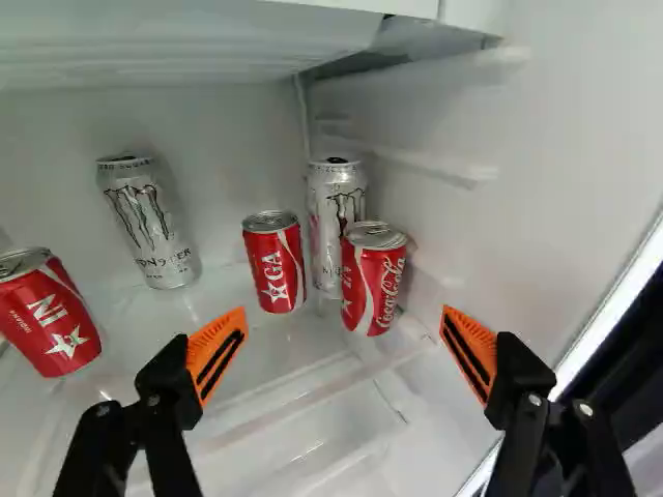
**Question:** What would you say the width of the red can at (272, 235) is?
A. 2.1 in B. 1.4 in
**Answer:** A

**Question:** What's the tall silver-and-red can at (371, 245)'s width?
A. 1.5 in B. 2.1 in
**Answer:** B

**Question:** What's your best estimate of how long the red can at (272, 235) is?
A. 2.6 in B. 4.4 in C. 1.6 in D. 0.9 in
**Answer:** B

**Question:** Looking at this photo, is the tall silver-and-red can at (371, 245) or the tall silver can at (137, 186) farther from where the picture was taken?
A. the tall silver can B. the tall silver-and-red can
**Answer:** A

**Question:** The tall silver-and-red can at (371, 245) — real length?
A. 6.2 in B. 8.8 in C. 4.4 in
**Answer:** C

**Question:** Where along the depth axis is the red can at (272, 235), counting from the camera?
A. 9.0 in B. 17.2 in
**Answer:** A

